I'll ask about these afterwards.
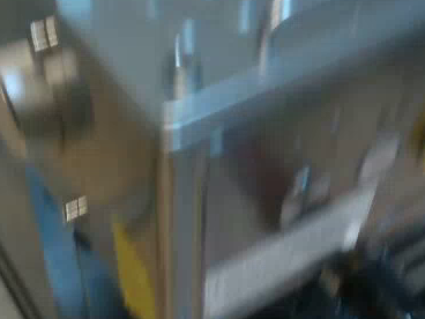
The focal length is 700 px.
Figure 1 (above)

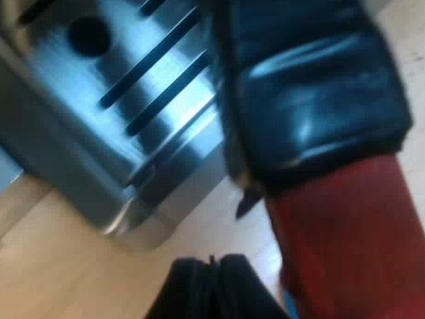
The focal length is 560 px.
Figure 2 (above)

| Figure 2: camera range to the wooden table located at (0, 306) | 266 millimeters. |
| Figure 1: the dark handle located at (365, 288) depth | 447 millimeters. |
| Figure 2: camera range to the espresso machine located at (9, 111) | 227 millimeters. |
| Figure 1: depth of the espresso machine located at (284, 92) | 182 millimeters. |
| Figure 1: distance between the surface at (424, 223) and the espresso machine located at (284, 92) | 340 millimeters. |
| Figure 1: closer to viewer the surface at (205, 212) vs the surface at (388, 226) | The surface at (205, 212). |
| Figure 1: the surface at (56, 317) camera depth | 381 millimeters. |
